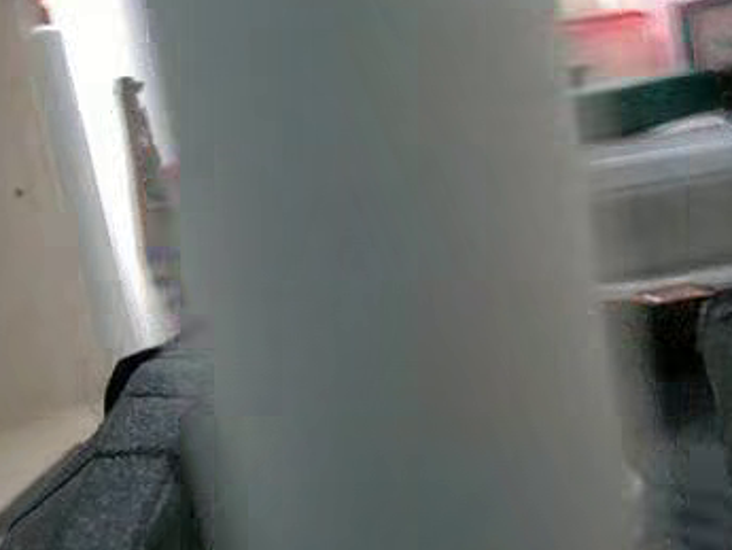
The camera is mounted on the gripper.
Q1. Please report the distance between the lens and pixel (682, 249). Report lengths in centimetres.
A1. Close to 87.3 centimetres.

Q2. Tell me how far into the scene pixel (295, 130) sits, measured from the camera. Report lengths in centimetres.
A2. Estimated at 6.2 centimetres.

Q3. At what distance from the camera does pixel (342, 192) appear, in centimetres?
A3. 6.2 centimetres.

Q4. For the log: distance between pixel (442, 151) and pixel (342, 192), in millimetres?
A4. Roughly 8 millimetres in a straight line.

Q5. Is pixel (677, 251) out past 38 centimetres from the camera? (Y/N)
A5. Y

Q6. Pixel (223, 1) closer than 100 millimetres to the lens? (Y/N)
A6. Y

